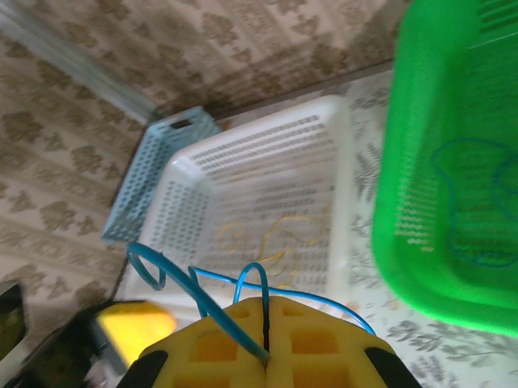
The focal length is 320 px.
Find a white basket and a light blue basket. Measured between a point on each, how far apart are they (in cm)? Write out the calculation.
White basket: at (281, 165), depth ≈ 48.5 cm
Light blue basket: at (179, 131), depth ≈ 72.3 cm
Difference in the image plane ≈ 24.0 cm
Depth difference = 72.3 − 48.5 = 23.8 cm
Distance = √(difference in the image plane² + depth difference²) = √(24.0² + 23.8²) = 33.8 cm
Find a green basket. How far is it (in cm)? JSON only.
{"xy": [445, 229], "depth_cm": 31.8}
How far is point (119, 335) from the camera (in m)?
0.258
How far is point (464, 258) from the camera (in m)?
0.301
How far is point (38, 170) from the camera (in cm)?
65.2
